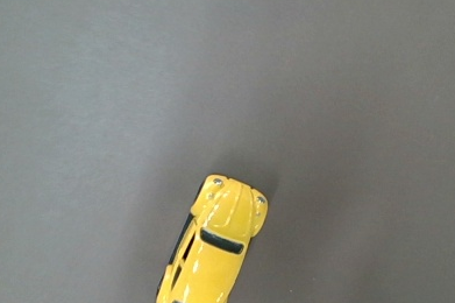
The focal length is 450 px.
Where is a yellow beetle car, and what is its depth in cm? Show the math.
Pixel: (226, 218)
Opposite edges: (177, 242), (239, 270)
Apparent size = sqrt((239 - 177)^2 + (270 - 242)^2) = 68 px
Actual size ≈ 4.5 cm
Depth = focal length * actual size / apparent size = 450 * 4.5 / 68 = 29.8 cm
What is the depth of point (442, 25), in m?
0.310
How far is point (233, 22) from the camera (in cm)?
29.4
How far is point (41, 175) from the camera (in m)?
0.295
